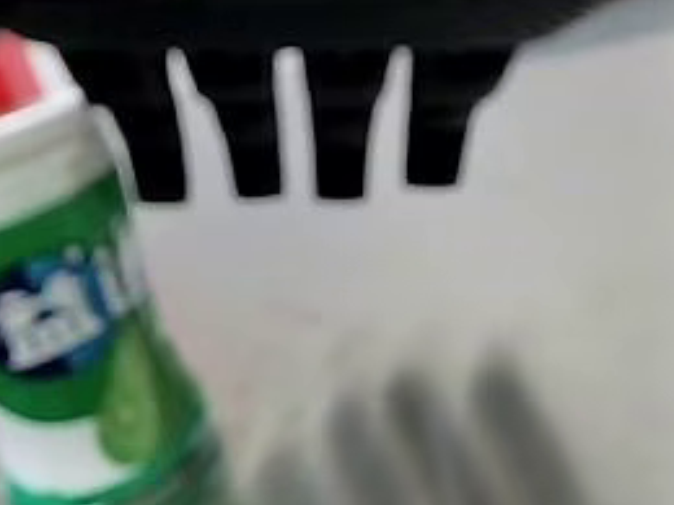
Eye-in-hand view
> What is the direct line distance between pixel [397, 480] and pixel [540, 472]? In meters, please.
0.03 meters
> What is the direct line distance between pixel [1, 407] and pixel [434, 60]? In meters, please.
0.12 meters
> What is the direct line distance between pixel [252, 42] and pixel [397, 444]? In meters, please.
0.10 meters
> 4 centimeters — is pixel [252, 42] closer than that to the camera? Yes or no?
no
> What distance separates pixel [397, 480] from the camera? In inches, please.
6 inches
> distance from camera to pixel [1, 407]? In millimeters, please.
164 millimeters
